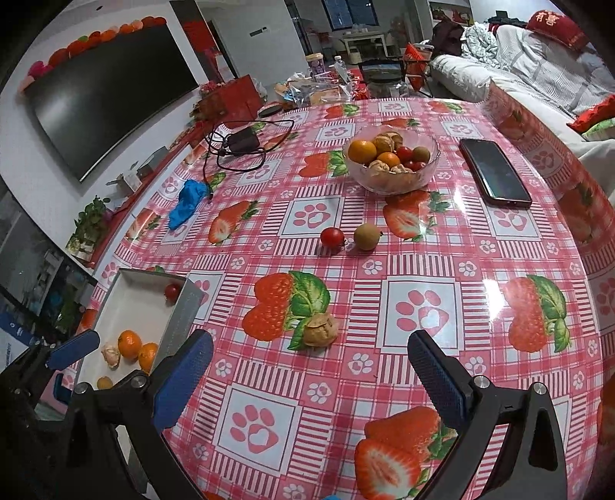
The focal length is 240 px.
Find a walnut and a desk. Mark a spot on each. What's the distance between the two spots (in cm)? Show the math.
Walnut: at (320, 330), depth ≈ 17.7 cm
Desk: at (500, 250), depth ≈ 18.8 cm
Offset across the image ≈ 20.1 cm
Depth offset = 18.8 - 17.7 = 1.1 cm
Distance = √(offset across the image² + depth offset²) = √(20.1² + 1.1²) = 20.1 cm
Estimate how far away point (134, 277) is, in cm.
30.8
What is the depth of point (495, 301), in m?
0.164
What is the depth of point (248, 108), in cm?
227.6
